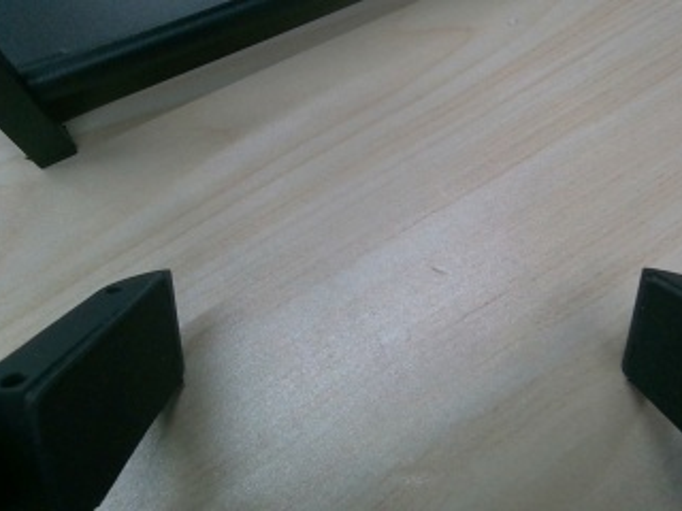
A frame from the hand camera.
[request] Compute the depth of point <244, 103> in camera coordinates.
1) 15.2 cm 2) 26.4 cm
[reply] 1) 15.2 cm
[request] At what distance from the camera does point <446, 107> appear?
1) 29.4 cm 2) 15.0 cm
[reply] 2) 15.0 cm
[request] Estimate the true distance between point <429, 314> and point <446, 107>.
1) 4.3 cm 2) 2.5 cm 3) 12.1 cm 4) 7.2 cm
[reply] 4) 7.2 cm
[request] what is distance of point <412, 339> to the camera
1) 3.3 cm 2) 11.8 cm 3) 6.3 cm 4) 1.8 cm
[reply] 2) 11.8 cm
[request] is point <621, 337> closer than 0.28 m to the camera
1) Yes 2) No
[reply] 1) Yes
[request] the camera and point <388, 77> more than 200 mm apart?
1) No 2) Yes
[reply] 1) No
